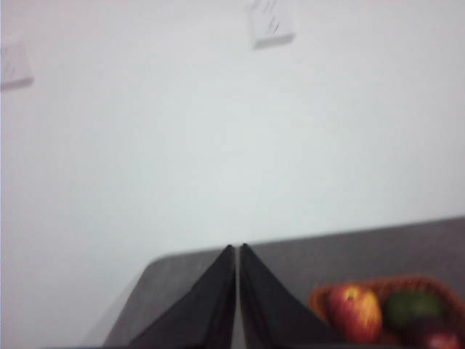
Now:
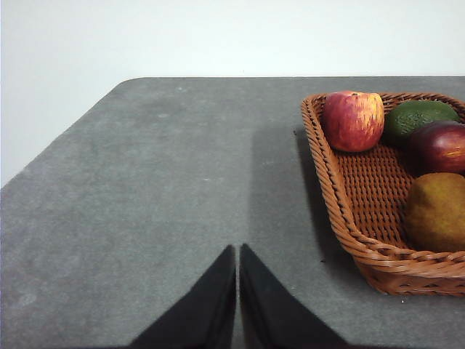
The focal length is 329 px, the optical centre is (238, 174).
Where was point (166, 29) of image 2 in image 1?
[183, 218]
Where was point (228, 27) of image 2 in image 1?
[234, 209]
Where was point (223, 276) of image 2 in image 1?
on the gripper
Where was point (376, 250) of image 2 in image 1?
out of view
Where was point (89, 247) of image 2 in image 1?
out of view
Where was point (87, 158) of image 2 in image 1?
out of view
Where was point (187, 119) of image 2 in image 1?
hidden
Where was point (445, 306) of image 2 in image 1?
out of view
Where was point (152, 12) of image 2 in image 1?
[171, 208]
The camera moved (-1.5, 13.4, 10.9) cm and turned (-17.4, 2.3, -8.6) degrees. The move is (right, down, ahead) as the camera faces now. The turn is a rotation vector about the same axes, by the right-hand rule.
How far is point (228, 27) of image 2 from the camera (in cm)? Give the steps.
Same point in image 1: (234, 209)
Lens distortion: small
With the camera's turn undone = (234, 209) rotated by (17.4, -2.3, 8.6) degrees = (223, 106)
Disparity in y = 106 - 27 = 79 px
Pixels from centre = 106 - 174 = -68 px
Depth = (focal length · move down - pixels from centre · move ahead) / disparity = (329 · 13.4 - (-68) · 10.9) / 79 = (4408.6 - (-741.2)) / 79 = 5149.8 / 79 = 65.2 cm
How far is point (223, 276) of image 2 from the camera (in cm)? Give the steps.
Same point in image 1: it moves with the camera, so can't triangulate
Depth ≈ 9.6 cm
